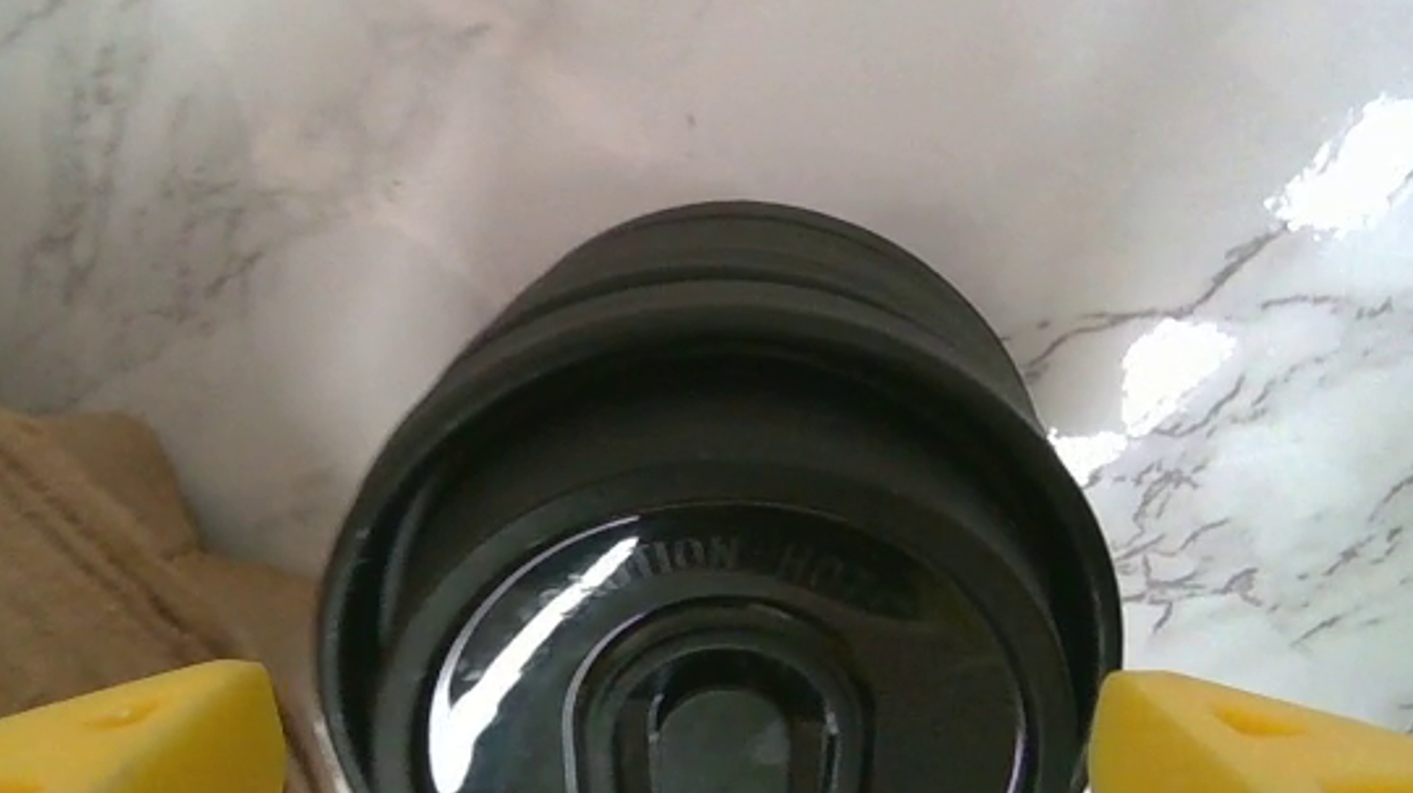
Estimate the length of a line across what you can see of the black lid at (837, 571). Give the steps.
Physical size ≈ 8.6 cm
Edge pixels: (328, 571), (1113, 571)
Size in pixels = 1113 − 328 = 785 px
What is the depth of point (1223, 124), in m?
0.132
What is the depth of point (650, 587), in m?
0.097
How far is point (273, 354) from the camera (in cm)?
17.2
